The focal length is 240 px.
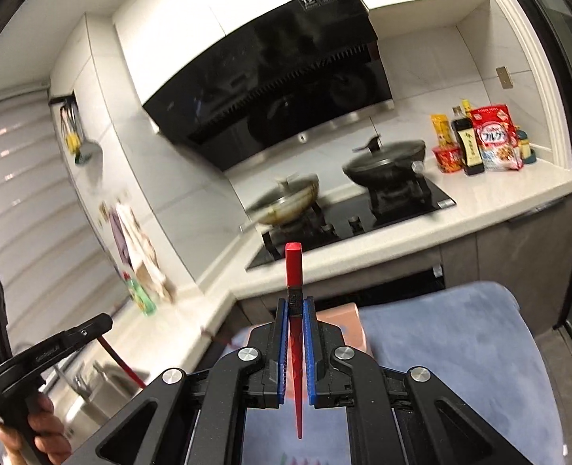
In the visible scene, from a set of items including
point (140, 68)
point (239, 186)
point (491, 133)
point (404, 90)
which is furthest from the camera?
point (239, 186)

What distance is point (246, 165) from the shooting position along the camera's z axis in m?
1.178

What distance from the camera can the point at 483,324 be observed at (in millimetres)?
311

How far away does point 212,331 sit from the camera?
0.667 m

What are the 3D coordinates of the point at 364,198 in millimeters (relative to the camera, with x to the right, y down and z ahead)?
(334, -149, 1013)

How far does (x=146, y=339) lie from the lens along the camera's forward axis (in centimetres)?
73.9

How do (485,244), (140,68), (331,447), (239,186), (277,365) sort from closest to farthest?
(277,365)
(331,447)
(485,244)
(140,68)
(239,186)

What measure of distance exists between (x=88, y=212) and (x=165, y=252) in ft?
1.767

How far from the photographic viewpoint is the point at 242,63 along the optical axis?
26.98 inches

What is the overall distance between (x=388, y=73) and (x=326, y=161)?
53.4 centimetres

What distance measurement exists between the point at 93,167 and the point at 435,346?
1.255 metres

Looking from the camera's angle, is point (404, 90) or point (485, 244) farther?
point (404, 90)

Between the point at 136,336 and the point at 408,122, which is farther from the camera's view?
the point at 408,122

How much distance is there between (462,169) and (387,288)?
62.7cm

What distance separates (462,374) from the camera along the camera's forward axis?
260 mm

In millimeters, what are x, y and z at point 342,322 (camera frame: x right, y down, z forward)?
(86, 137, 350)

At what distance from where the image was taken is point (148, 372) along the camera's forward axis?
1.765 ft

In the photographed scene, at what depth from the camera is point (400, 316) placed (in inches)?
17.61

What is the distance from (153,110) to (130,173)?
29.2 centimetres

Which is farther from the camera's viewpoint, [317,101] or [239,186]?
[239,186]

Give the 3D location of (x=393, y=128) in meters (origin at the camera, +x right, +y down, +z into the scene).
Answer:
(0.489, -0.485, 0.981)

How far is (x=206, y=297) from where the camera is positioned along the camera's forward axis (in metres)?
0.841

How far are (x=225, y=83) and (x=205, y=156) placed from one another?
0.435 metres
